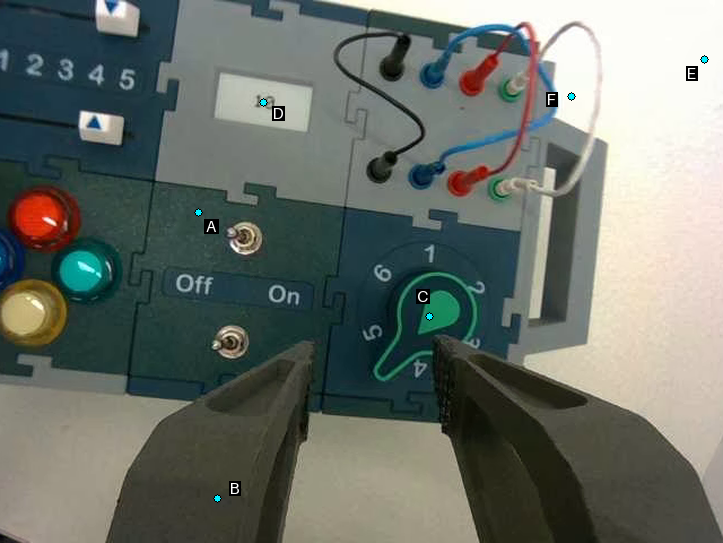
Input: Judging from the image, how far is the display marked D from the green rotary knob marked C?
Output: It's about 13.9 cm.
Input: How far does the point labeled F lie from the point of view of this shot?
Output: Looks like 35.0 cm.
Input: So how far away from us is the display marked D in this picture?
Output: About 24.8 cm.
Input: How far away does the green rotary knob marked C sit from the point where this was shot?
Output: The green rotary knob marked C sits about 23.6 cm away.
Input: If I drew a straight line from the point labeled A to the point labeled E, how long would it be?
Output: Best guess: 39.5 cm.
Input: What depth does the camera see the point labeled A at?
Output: Looks like 24.1 cm.
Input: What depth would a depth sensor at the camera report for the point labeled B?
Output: Maybe 6.7 cm.
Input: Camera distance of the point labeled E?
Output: The camera is 37.8 cm from the point labeled E.
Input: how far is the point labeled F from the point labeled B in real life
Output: Roughly 36.6 cm.
